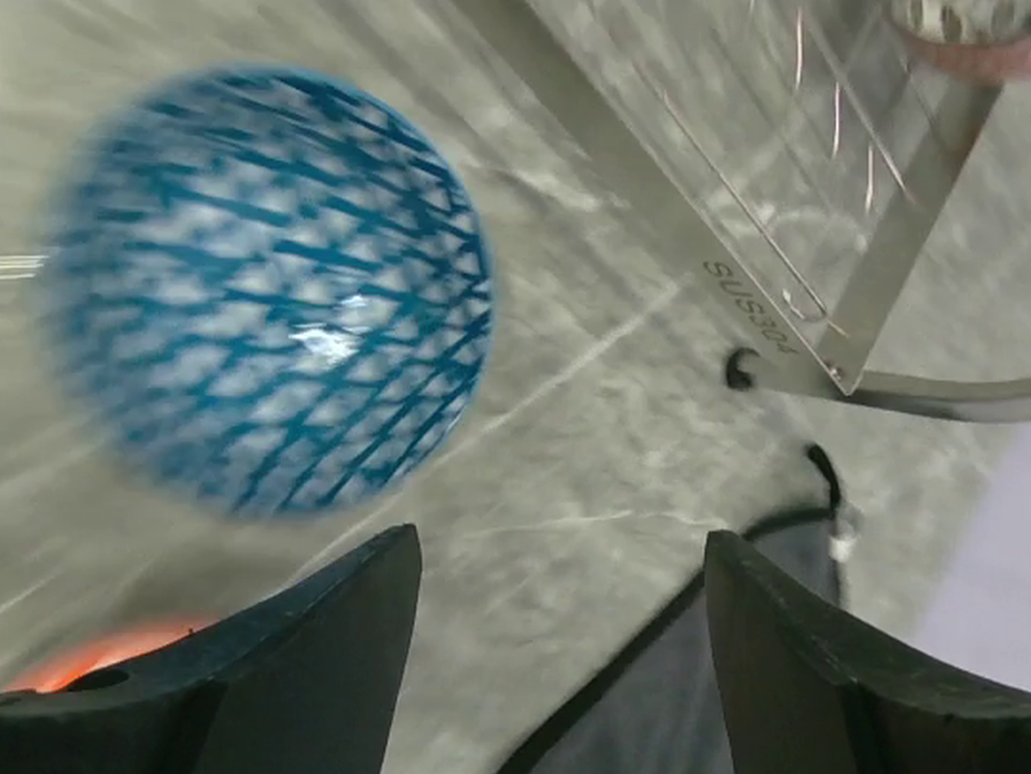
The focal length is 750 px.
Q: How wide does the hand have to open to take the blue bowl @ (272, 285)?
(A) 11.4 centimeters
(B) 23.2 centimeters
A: A
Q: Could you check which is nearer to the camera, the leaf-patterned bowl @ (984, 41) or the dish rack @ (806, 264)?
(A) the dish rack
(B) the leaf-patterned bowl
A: B
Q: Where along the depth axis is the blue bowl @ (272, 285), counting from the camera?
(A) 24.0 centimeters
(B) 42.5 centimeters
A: A
